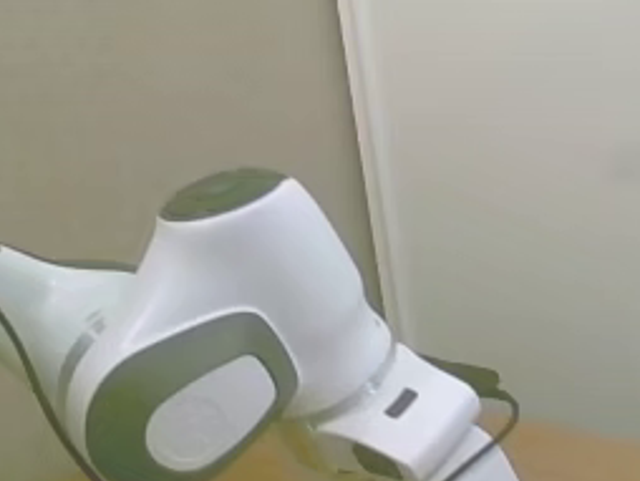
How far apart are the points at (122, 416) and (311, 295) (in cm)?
11.4
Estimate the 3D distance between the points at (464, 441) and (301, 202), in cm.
16.4
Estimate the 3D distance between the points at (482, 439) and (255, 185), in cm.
19.3
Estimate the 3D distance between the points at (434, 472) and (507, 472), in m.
0.049
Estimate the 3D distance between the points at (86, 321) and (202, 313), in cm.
7.5
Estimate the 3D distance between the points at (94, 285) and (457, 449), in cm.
22.8
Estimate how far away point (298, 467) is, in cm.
68.8
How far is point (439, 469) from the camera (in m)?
0.550
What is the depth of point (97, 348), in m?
0.497
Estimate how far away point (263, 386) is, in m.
0.508
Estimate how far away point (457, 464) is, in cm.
55.3
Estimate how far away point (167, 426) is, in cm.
48.4
